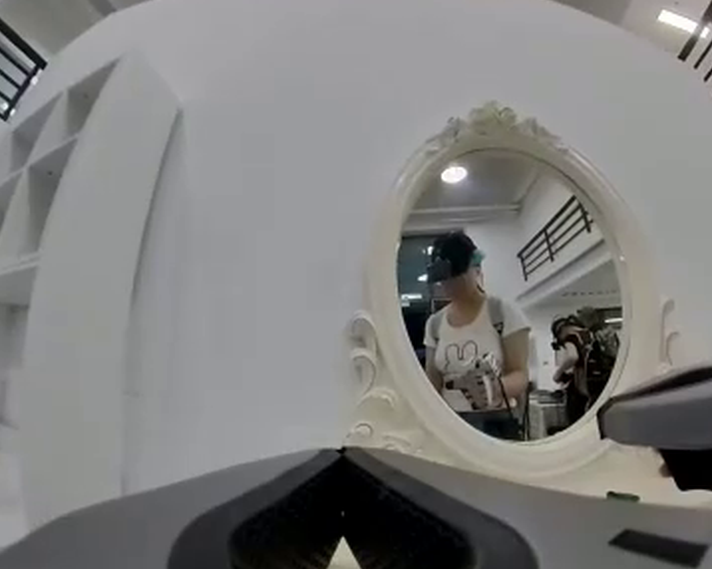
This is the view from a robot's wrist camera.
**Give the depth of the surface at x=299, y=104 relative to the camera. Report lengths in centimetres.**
Close to 74.3 cm.

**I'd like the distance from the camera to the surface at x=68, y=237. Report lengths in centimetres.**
Somewhere near 45.2 cm.

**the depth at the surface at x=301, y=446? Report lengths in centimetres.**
Around 49.2 cm.

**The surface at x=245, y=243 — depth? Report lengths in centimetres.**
It's about 63.1 cm away.

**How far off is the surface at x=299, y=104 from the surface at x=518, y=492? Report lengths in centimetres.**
Just about 89.4 cm.

